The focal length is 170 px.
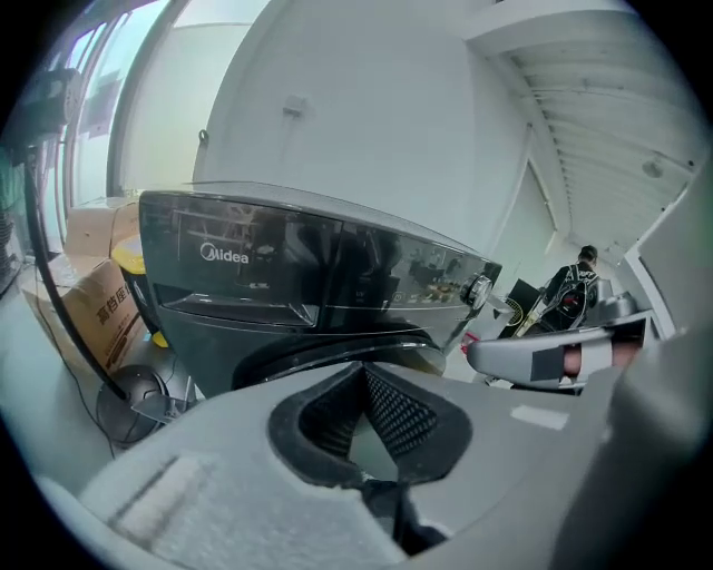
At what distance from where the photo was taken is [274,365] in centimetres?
20.2

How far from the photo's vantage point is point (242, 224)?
0.12 metres

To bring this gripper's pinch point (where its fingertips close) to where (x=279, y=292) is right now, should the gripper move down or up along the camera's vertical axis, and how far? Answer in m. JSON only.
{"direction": "up", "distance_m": 0.043}

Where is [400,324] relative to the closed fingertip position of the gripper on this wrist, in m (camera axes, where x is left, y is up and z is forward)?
(-0.054, -0.010, 0.129)

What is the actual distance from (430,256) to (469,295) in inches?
5.63

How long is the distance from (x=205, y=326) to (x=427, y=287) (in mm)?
277

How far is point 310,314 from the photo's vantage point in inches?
7.08

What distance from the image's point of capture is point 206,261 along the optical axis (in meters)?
0.12

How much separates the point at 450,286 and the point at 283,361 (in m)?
0.26

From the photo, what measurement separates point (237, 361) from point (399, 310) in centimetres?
23.2

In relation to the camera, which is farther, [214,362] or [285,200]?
[214,362]

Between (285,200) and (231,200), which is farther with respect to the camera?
(285,200)

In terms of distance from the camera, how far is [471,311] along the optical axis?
0.32 m

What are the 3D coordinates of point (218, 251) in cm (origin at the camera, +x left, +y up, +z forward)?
(12.0, 2.7, 12.0)

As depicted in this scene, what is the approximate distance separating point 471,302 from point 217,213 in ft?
1.20

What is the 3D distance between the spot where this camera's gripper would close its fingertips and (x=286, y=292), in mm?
101

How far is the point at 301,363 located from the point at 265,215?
177mm

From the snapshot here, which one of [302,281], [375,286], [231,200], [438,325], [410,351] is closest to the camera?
[231,200]

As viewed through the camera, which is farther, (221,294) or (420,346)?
(420,346)

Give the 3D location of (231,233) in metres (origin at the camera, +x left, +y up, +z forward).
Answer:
(0.105, 0.040, 0.117)

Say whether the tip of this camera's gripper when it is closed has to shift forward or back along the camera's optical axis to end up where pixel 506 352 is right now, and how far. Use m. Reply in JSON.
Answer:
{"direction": "back", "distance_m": 0.026}

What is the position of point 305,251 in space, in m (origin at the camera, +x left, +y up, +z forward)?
(0.046, 0.027, 0.144)

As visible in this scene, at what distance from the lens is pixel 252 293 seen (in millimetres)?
147

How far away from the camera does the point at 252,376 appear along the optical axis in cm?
20.5

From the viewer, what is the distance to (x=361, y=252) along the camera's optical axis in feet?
0.53

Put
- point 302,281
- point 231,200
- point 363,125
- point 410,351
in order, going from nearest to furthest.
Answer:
1. point 231,200
2. point 302,281
3. point 410,351
4. point 363,125

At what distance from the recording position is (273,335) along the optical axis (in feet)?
0.59
